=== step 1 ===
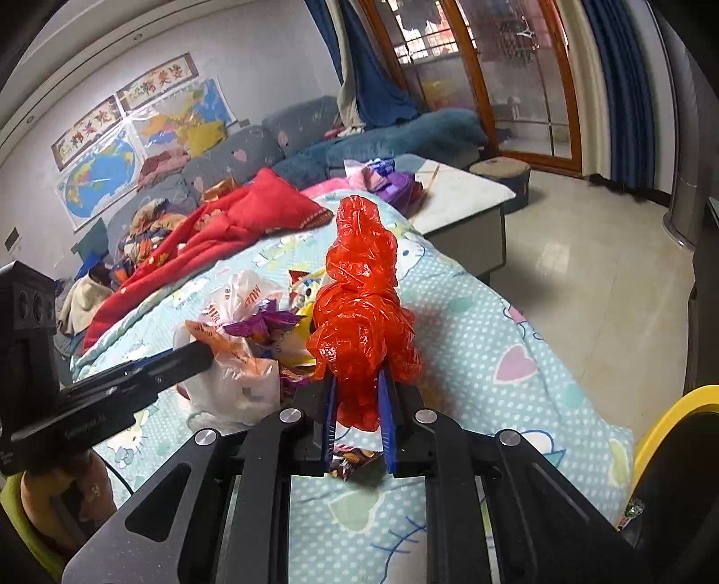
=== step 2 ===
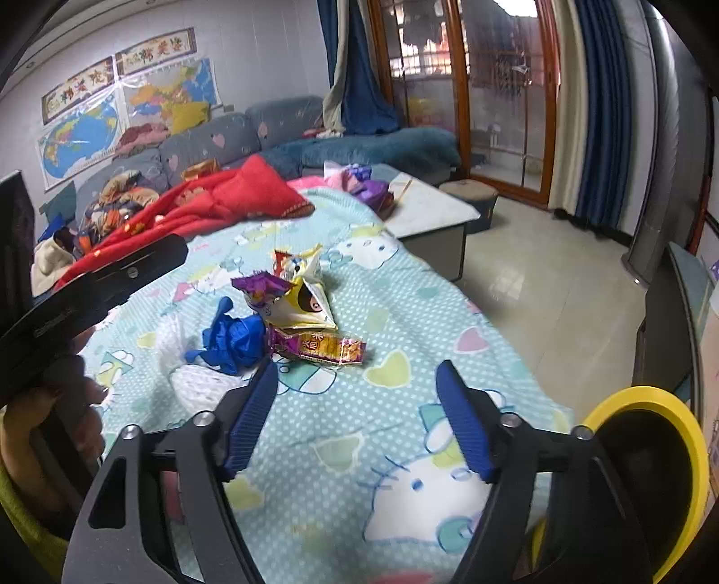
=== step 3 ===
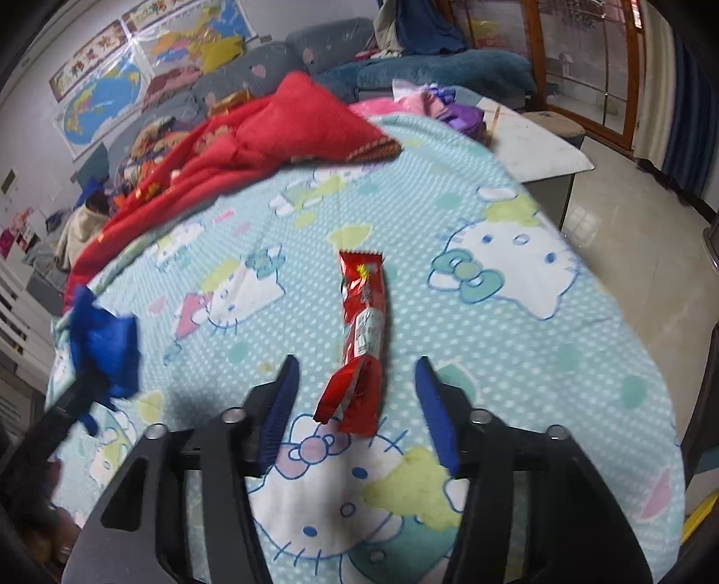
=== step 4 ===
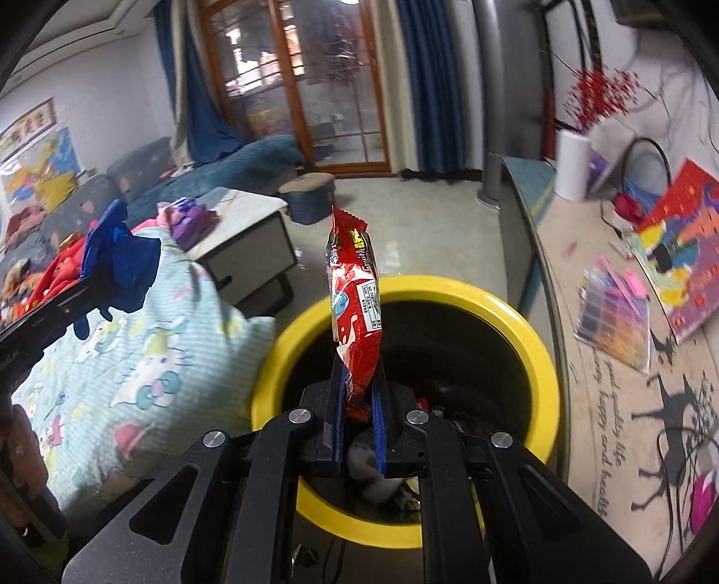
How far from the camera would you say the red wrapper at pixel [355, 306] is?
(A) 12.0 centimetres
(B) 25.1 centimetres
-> (A) 12.0 centimetres
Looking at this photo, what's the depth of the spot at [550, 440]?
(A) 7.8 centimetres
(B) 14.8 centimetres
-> (B) 14.8 centimetres
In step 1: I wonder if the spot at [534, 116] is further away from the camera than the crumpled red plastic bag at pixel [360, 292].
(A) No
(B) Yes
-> (B) Yes
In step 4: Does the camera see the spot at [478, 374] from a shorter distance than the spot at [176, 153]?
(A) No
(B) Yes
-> (B) Yes
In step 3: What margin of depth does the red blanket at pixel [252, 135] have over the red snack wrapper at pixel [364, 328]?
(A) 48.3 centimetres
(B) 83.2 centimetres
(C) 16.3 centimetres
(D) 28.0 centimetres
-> (C) 16.3 centimetres
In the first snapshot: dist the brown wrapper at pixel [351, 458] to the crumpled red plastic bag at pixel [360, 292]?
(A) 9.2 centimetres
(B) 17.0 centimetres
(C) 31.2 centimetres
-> (A) 9.2 centimetres
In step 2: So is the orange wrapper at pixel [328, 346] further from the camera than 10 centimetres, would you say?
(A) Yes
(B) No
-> (A) Yes
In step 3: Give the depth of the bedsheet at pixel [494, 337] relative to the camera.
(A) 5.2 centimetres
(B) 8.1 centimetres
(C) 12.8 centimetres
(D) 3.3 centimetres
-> (C) 12.8 centimetres
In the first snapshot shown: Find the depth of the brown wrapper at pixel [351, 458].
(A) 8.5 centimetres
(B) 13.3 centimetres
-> (B) 13.3 centimetres
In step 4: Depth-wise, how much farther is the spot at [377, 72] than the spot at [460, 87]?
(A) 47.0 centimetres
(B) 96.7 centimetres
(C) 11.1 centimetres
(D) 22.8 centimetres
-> (D) 22.8 centimetres
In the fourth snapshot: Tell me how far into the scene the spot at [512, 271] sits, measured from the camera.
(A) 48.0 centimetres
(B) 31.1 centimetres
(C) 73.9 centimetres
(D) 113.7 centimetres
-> (C) 73.9 centimetres
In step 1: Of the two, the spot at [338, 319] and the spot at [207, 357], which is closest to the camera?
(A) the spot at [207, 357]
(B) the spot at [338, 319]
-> (B) the spot at [338, 319]
